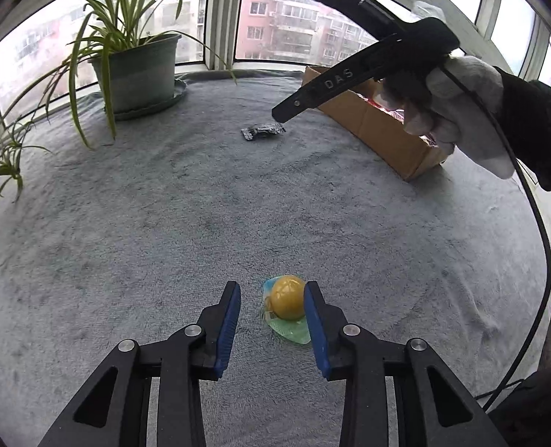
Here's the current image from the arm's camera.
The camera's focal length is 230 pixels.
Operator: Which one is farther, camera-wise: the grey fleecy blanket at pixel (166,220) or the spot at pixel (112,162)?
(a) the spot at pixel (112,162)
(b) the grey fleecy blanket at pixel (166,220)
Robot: a
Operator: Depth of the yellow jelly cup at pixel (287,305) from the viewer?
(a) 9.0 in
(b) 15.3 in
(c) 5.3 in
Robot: c
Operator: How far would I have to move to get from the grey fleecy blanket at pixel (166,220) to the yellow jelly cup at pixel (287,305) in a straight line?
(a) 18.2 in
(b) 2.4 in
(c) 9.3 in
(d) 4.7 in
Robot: d
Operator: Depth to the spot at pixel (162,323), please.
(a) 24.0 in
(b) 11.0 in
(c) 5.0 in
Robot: c
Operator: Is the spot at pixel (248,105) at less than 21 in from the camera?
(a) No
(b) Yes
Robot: b
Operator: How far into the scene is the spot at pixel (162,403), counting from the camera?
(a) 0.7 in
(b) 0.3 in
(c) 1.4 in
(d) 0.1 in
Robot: c
